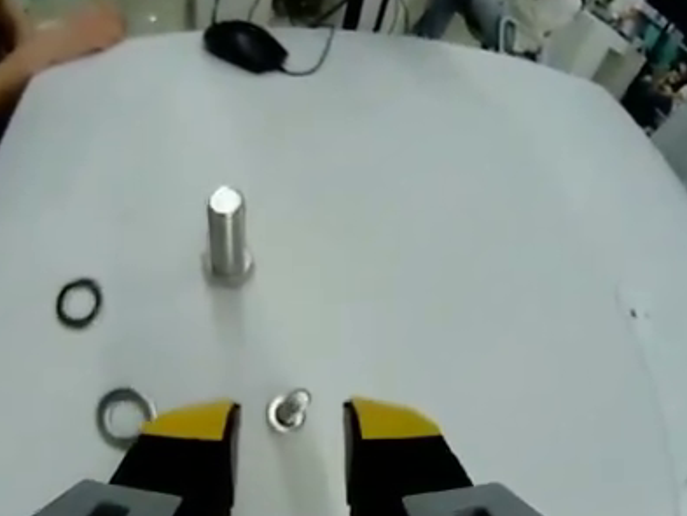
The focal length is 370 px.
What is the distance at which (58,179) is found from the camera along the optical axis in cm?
23.0

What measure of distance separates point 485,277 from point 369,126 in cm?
17.7

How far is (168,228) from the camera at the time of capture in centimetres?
23.3

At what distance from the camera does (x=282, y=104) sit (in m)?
0.333

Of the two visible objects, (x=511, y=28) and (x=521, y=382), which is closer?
(x=521, y=382)

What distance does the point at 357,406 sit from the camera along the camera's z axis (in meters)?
0.105

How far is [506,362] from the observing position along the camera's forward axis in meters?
0.241

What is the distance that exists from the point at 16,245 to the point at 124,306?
110mm

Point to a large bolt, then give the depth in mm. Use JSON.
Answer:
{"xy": [226, 235], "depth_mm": 185}

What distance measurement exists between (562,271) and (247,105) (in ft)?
1.097

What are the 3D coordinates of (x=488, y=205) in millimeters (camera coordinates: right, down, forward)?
(135, -46, 322)

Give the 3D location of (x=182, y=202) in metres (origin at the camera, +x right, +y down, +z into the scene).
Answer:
(-0.115, -0.040, 0.247)

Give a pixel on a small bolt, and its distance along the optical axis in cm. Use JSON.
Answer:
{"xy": [291, 413], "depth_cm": 18.6}

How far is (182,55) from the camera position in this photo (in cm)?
35.5

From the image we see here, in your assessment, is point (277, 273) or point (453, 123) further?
point (453, 123)

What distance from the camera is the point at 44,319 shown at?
0.175 m

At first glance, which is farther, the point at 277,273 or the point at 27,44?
the point at 27,44

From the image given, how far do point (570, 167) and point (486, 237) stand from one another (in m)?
0.236

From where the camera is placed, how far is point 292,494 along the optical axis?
0.549 feet
